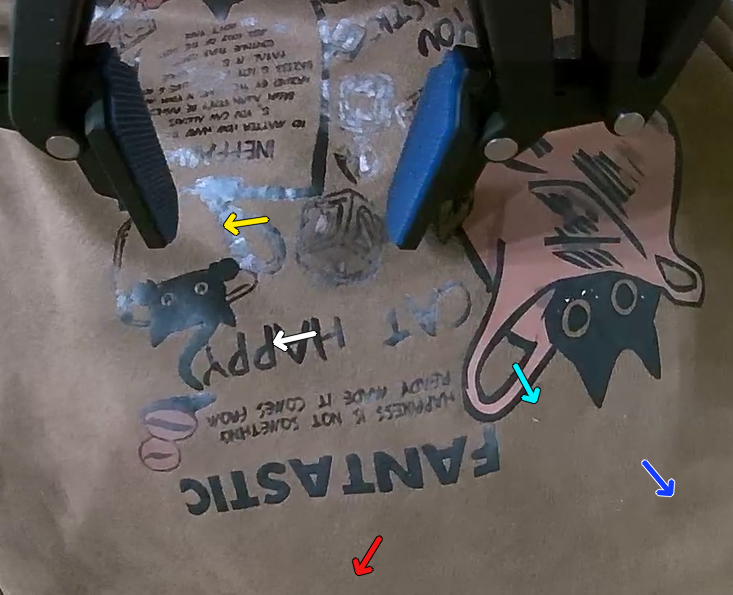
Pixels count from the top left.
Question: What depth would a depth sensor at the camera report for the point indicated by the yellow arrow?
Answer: 15.1 cm.

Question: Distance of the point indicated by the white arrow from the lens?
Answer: 14.9 cm.

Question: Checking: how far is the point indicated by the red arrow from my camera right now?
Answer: 14.5 cm.

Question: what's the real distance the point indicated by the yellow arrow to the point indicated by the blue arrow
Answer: 18.1 cm.

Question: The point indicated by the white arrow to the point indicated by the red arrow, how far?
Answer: 8.8 cm.

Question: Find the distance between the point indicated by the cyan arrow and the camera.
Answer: 13.4 cm.

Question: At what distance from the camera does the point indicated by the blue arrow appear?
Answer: 12.4 cm.

